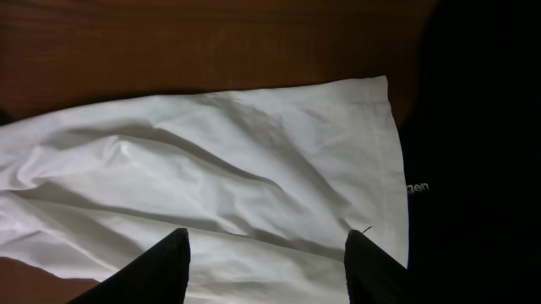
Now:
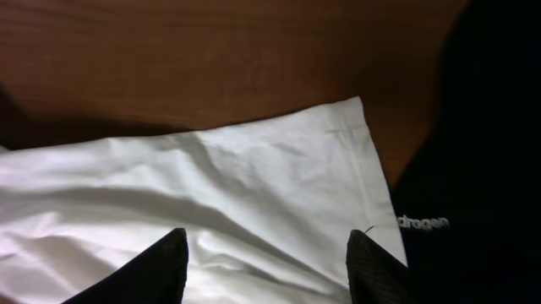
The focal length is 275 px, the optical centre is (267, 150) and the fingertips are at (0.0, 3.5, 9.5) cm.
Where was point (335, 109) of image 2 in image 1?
[362, 84]
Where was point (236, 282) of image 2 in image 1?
[245, 246]
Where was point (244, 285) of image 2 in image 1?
[253, 248]
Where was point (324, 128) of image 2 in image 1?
[350, 100]
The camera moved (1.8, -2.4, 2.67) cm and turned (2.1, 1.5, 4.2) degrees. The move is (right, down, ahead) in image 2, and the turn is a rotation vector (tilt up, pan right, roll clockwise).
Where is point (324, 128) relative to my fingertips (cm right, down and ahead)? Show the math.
In image 1: (350, 100)
Lens distortion: small
Corrected for the turn = (350, 100) rotated by (-2.1, -1.5, -4.2) degrees = (338, 105)
Disparity in y = 105 - 128 = -23 px
Pixels from centre = 105 - 150 = -45 px
Depth = (focal length · move down - pixels from centre · move ahead) / disparity = (275 · (-2.4) - (-45) · 2.67) / (-23) = (-660 - (-120.15)) / (-23) = -539.85 / (-23) = 23.5 cm
Right of the camera = (x - centre x) · depth / focal length = (324 - 267) · 23.5 / 275 = 4.9 cm
Down from the camera = (y - centre y) · depth / focal length = (128 - 150) · 23.5 / 275 = -1.9 cm
Offset = (right, down, depth) - fingertips = (4.9, -1.9, 23.5) - (0.0, 3.5, 9.5) = (4.9, -5.4, 14.0) cm
If I closed now, would that point be between the fingertips? no
